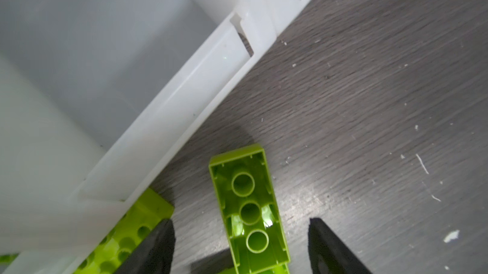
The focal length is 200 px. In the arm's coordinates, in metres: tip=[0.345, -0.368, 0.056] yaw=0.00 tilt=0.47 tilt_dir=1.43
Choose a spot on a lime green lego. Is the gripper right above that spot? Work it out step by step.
Lime green lego: at (150, 209)
Going straight down, the gripper lands at: (234, 212)
Error right in the image ≈ -0.048 m
Error up in the image ≈ 0.002 m
Image right, in the arm's axes = (cos(yaw), sin(yaw)) = (cos(0.00), sin(0.00)) = (1.000, 0.000)
Image up, in the arm's axes = (-sin(yaw), cos(yaw)) = (0.000, 1.000)
Move = error right · image right + error up · image up = -0.048 · (1.000, 0.000) + 0.002 · (0.000, 1.000) = (-0.048, 0.002) m
Goal = tip + move = (0.345, -0.368) + (-0.048, 0.002) = (0.297, -0.366) m
Distance to move = √((-0.048)² + 0.002²) = 0.048 m
Lined up (within 0.02 m)? 0.048 ≥ 0.02, so no
